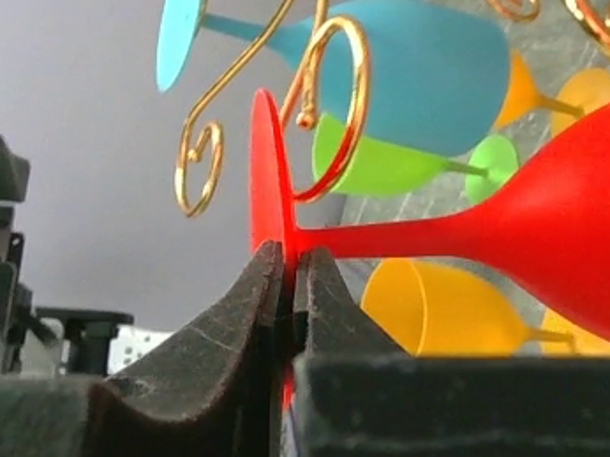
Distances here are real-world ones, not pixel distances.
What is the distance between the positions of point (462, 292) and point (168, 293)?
20.57 inches

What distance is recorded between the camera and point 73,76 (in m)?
0.774

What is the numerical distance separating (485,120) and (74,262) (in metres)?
0.609

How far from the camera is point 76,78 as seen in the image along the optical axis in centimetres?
77.6

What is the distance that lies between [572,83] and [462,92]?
24.9 cm

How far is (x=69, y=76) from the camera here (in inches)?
30.43

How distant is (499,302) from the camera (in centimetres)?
45.5

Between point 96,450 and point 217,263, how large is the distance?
86.8cm

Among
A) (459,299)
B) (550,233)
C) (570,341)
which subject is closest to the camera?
(550,233)

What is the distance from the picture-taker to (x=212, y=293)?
2.967ft

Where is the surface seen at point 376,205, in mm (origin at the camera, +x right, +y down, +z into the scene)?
(86, -29, 837)

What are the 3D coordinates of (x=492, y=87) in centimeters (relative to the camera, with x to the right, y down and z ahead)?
(9.7, -7.3, 35.0)

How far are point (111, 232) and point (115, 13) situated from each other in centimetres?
25.6

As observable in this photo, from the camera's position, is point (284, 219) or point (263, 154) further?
point (263, 154)

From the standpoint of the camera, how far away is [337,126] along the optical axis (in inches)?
23.66

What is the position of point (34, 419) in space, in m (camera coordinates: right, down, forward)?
(-0.013, 0.009, 0.034)

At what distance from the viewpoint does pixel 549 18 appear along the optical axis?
0.591 meters

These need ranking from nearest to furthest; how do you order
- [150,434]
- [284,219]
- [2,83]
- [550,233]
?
[150,434], [284,219], [550,233], [2,83]

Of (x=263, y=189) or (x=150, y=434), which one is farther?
(x=263, y=189)

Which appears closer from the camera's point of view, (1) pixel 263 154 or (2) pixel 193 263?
(1) pixel 263 154

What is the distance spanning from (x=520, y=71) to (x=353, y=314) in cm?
42.6

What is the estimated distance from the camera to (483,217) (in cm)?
17.0

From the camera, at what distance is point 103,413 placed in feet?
0.114
